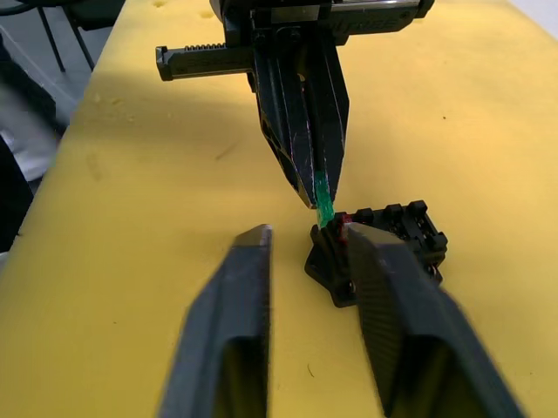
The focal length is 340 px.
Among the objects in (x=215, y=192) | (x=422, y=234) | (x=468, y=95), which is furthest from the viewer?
(x=468, y=95)

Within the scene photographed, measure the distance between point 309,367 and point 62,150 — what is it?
8.75 inches

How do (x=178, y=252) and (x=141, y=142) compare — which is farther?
(x=141, y=142)

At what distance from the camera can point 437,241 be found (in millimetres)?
181

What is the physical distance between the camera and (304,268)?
19.5 cm

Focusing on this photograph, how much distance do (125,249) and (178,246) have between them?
3.0 cm

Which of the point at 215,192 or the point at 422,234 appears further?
the point at 215,192

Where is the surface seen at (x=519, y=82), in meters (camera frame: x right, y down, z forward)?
(0.248, -0.131, 0.353)

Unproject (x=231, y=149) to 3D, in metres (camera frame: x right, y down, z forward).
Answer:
(-0.037, -0.043, 0.254)

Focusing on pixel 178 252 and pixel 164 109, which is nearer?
pixel 178 252

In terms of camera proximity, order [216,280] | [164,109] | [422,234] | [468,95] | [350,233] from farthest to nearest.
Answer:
[468,95], [164,109], [422,234], [350,233], [216,280]

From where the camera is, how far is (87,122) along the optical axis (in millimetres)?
263

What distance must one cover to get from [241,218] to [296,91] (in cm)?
10.0

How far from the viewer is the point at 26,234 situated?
19.8 cm

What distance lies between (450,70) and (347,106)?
28.4cm

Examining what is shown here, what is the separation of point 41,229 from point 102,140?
0.266 feet

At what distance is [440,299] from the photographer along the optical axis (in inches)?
2.57

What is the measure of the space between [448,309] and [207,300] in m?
0.05

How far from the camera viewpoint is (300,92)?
13.7 centimetres

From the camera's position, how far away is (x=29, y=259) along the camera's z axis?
0.19 meters

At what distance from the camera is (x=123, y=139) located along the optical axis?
253 mm

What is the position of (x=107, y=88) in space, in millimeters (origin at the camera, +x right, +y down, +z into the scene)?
(-149, -103, 291)

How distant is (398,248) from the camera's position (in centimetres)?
7.7
